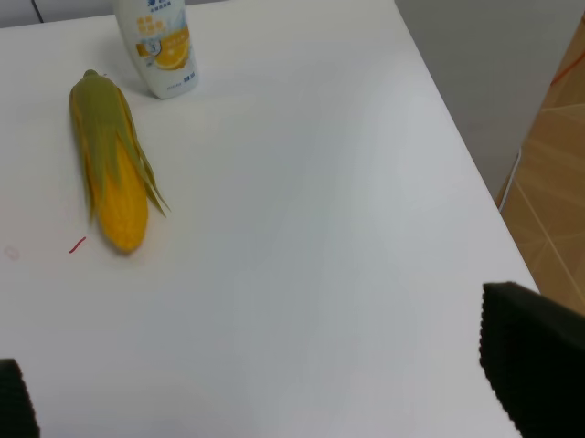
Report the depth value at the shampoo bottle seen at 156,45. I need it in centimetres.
46.3 centimetres

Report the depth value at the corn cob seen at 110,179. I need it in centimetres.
41.4 centimetres

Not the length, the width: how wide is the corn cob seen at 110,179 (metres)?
0.047 metres

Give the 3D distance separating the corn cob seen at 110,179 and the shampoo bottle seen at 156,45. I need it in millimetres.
128 millimetres

